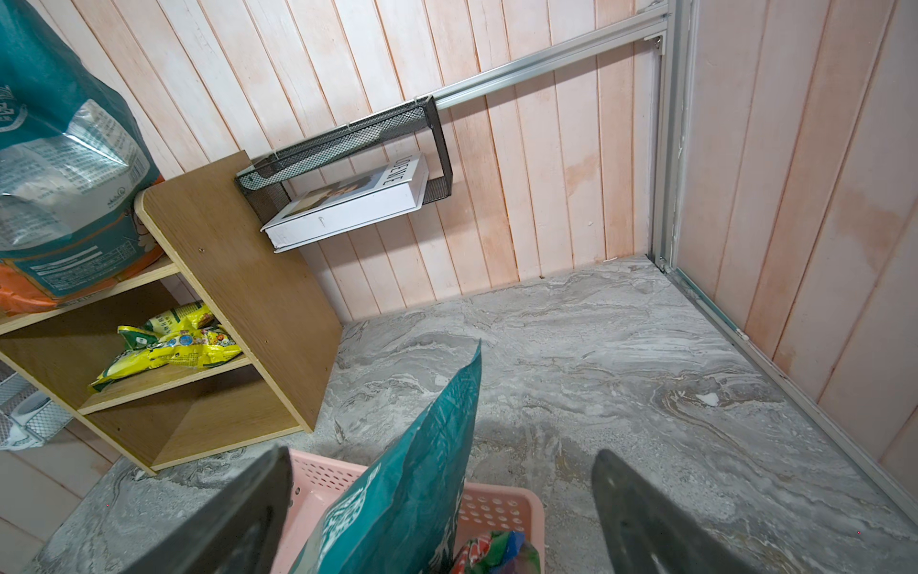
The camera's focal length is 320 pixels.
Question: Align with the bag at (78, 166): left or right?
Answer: left

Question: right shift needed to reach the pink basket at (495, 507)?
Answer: yes

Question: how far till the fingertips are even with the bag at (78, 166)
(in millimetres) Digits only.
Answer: 259

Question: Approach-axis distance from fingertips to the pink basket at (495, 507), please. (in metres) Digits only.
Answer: 0.133

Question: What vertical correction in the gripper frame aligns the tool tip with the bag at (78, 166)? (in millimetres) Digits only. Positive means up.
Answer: 44

